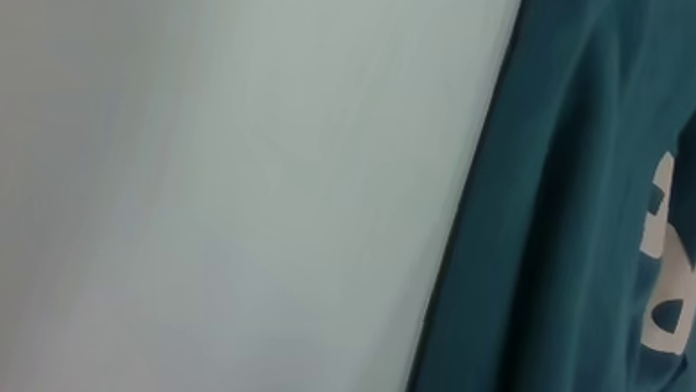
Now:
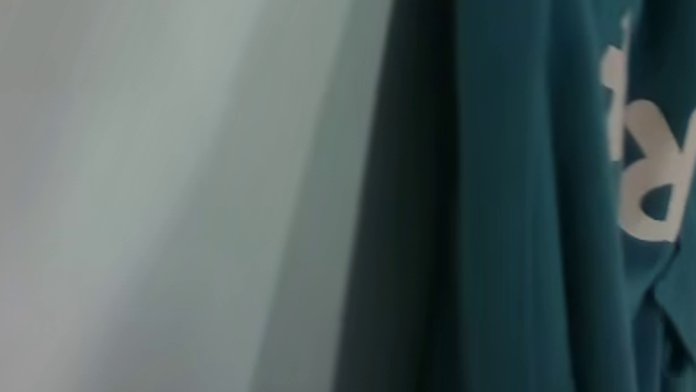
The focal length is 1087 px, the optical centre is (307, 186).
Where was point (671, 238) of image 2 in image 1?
[679, 352]
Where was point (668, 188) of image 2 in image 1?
[679, 303]
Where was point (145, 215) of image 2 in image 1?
[375, 154]
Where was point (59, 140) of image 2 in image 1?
[343, 58]
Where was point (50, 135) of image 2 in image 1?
[339, 50]
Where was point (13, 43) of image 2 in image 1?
out of view
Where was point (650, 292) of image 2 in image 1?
out of view
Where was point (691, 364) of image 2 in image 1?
out of view
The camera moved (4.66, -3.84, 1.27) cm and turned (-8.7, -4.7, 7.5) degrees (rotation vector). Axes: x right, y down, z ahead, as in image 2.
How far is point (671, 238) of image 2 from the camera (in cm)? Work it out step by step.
In image 1: (679, 352)
Lens distortion: small
Corrected for the turn = (679, 352) rotated by (8.7, 4.7, -7.5) degrees = (786, 132)
Shift in x = 786 - 671 = 115 px
Pixels from centre = 786 - 307 = 479 px
Depth = (focal length · move right - pixels from centre · move ahead) / shift = (1087 · 4.66 - 479 · 1.27) / 115 = (5065.42 - 608.33) / 115 = 4457.09 / 115 = 38.8 cm
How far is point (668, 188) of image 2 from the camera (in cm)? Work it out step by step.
In image 1: (679, 303)
Lens distortion: small
Corrected for the turn = (679, 303) rotated by (8.7, 4.7, -7.5) degrees = (783, 82)
Shift in x = 783 - 668 = 115 px
Pixels from centre = 783 - 307 = 476 px
Depth = (focal length · move right - pixels from centre · move ahead) / shift = (1087 · 4.66 - 476 · 1.27) / 115 = (5065.42 - 604.52) / 115 = 4460.9 / 115 = 38.8 cm
